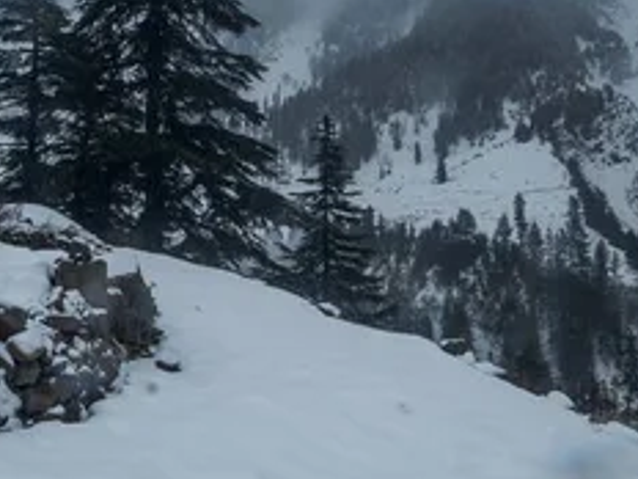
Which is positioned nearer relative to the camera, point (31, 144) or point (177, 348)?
point (177, 348)

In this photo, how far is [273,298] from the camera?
43.3 feet

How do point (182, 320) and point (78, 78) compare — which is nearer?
point (182, 320)

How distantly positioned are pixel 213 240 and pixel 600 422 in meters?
10.6

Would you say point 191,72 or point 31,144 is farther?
point 31,144

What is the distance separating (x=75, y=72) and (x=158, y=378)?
472 inches

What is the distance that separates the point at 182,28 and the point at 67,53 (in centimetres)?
351

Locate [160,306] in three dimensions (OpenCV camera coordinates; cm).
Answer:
(-277, 106, 1088)

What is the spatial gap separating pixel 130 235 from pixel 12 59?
9098mm

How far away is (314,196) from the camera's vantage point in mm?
26269

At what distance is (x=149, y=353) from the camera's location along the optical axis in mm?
9078

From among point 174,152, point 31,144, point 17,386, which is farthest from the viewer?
point 31,144

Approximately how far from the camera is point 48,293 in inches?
303

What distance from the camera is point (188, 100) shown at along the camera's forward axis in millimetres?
17198

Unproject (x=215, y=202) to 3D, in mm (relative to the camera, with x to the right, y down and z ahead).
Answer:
(-2935, -1151, 17262)

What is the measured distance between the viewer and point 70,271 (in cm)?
846

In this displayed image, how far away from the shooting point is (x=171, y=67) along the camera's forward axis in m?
17.2

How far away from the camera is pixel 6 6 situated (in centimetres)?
2056

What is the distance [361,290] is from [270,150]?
1092 centimetres

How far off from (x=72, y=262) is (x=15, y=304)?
1755mm

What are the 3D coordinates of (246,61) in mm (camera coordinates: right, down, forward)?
(-2150, -5146, 17318)

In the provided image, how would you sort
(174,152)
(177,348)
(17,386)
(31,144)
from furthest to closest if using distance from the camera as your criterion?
(31,144) > (174,152) > (177,348) > (17,386)

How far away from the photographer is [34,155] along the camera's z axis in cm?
1992
